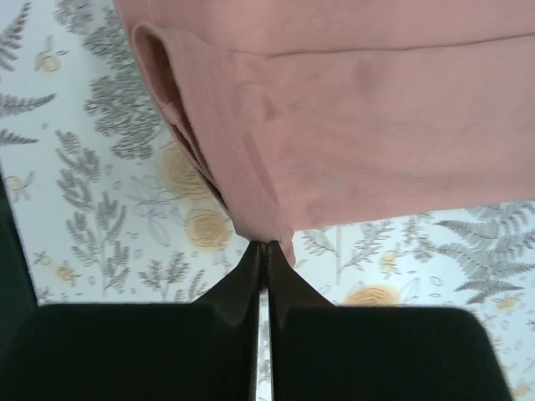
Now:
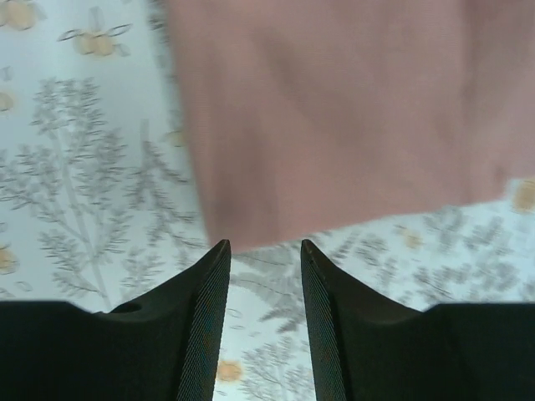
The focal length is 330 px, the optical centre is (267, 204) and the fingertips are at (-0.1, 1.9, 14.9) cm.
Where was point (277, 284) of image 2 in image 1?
[479, 256]
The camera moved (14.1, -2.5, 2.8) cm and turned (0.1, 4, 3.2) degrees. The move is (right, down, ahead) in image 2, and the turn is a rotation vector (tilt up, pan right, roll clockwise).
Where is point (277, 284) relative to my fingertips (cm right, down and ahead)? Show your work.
Same point in image 1: (479, 256)
Lens distortion: small
Corrected for the turn = (479, 256) rotated by (-0.1, -4, -3.2) degrees = (450, 244)
Shift in x = 450 − 277 = 173 px
Pixels from centre = 450 − 267 = 183 px
Depth = (focal length × move right − pixels from centre × move ahead) / shift = (330 × 14.1 − 183 × 2.8) / 173 = (4653 − 512.4) / 173 = 4140.6 / 173 = 23.9 cm
Right of the camera = (x − centre x) × depth / focal length = (277 − 267) × 23.9 / 330 = 0.7 cm
Down from the camera = (y − centre y) × depth / focal length = (284 − 204) × 23.9 / 330 = 5.8 cm
From the fingertips = (right, down, depth) − fingertips = (0.7, 5.8, 23.9) − (-0.1, 1.9, 14.9) = (0.8, 3.9, 9.0) cm
Would closing now pinch that exact spot? no
